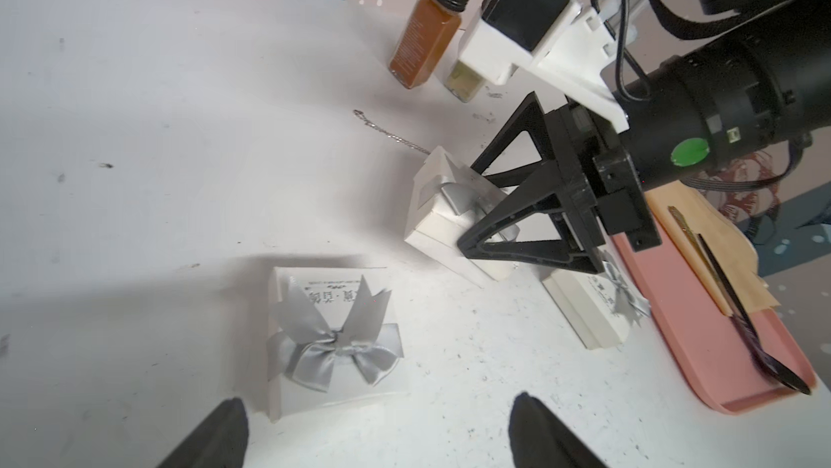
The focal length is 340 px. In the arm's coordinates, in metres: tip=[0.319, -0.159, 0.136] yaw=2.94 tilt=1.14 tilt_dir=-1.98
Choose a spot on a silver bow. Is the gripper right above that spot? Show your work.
Silver bow: at (305, 348)
Going straight down, the gripper lands at: (288, 448)
Error right in the picture ≈ -0.006 m (as if seen from straight overhead; perspective puts the point's pixel right of the landing spot)
Error up in the picture ≈ 0.039 m
Picture right, in the arm's axes = (cos(yaw), sin(yaw)) = (cos(2.94), sin(2.94)) = (-0.980, 0.200)
Picture up, in the arm's axes = (-sin(yaw), cos(yaw)) = (-0.200, -0.980)
Move = error right · picture right + error up · picture up = -0.006 · (-0.980, 0.200) + 0.039 · (-0.200, -0.980) = (-0.002, -0.039) m
Target = tip + move = (0.319, -0.159) + (-0.002, -0.039) = (0.317, -0.198) m
Distance to move = √((-0.002)² + (-0.039)²) = 0.039 m
Lined up (within 0.02 m)? 0.039 ≥ 0.02, so no
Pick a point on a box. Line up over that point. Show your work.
Box: at (331, 285)
Going straight down, the gripper lands at: (288, 448)
Error right in the picture ≈ 0.007 m
Error up in the picture ≈ 0.076 m
Picture right, in the arm's axes = (cos(yaw), sin(yaw)) = (cos(2.94), sin(2.94)) = (-0.980, 0.200)
Picture up, in the arm's axes = (-sin(yaw), cos(yaw)) = (-0.200, -0.980)
Move = error right · picture right + error up · picture up = 0.007 · (-0.980, 0.200) + 0.076 · (-0.200, -0.980) = (-0.022, -0.073) m
Target = tip + move = (0.319, -0.159) + (-0.022, -0.073) = (0.297, -0.232) m
Distance to move = √((-0.022)² + (-0.073)²) = 0.076 m
Lined up to begin with (within 0.02 m)? 0.076 ≥ 0.02, so no
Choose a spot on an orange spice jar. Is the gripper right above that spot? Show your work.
Orange spice jar: at (435, 18)
Going straight down, the gripper lands at: (288, 448)
Error right in the picture ≈ 0.079 m
Error up in the picture ≈ 0.346 m
Picture right, in the arm's axes = (cos(yaw), sin(yaw)) = (cos(2.94), sin(2.94)) = (-0.980, 0.200)
Picture up, in the arm's axes = (-sin(yaw), cos(yaw)) = (-0.200, -0.980)
Move = error right · picture right + error up · picture up = 0.079 · (-0.980, 0.200) + 0.346 · (-0.200, -0.980) = (-0.147, -0.323) m
Target = tip + move = (0.319, -0.159) + (-0.147, -0.323) = (0.172, -0.482) m
Distance to move = √((-0.147)² + (-0.323)²) = 0.355 m
Lined up (within 0.02 m)? 0.355 ≥ 0.02, so no
